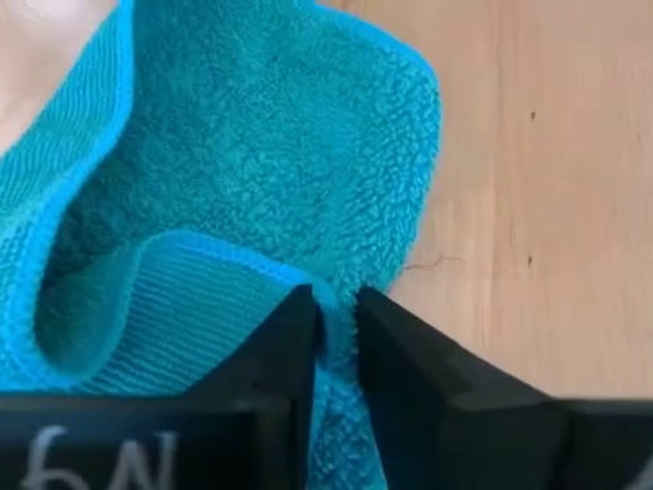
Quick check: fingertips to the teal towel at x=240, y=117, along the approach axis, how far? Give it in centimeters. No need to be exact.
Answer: 5cm
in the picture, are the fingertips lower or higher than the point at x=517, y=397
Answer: higher
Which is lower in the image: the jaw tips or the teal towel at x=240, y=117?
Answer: the jaw tips
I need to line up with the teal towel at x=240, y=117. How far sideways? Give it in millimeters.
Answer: left 26mm
